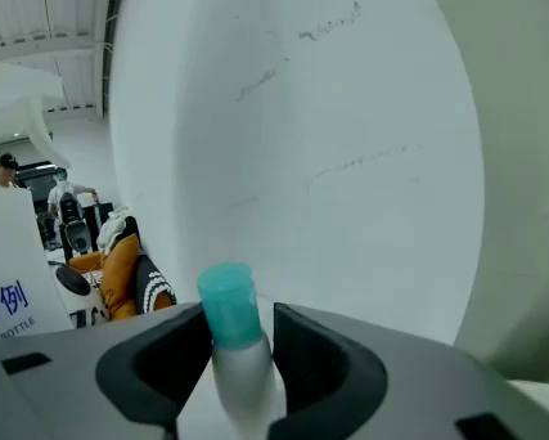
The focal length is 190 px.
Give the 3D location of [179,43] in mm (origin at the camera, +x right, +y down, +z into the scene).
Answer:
(-128, -256, 195)

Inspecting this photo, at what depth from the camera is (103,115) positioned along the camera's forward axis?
2338 mm

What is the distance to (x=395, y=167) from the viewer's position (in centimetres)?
8.3

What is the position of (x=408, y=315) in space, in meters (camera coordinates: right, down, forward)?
(0.073, 0.051, 0.091)

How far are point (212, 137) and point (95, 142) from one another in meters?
3.85

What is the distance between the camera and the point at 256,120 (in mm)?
137

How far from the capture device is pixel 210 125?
0.602 feet

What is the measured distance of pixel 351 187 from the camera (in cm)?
10.3

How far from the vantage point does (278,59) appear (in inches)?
4.21

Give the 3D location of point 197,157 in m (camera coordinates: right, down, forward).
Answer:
(-0.095, -0.078, 0.222)

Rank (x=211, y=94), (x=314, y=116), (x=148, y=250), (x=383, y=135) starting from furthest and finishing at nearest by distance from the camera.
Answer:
(x=148, y=250) > (x=211, y=94) > (x=314, y=116) > (x=383, y=135)

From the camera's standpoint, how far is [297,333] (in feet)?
0.26

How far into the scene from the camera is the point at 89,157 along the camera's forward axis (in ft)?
7.49

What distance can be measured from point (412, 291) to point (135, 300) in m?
1.01

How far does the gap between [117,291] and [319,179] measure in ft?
3.19

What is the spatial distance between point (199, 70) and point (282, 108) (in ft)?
0.46

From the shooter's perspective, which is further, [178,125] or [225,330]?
[178,125]

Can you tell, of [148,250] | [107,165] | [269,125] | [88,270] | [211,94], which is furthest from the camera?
[107,165]

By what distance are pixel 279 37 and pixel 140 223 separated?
1.01 metres

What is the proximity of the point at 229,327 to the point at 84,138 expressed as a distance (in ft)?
13.28

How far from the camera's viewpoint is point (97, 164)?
2381 mm

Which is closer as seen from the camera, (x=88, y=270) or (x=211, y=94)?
(x=211, y=94)

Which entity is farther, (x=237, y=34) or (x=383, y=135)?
(x=237, y=34)
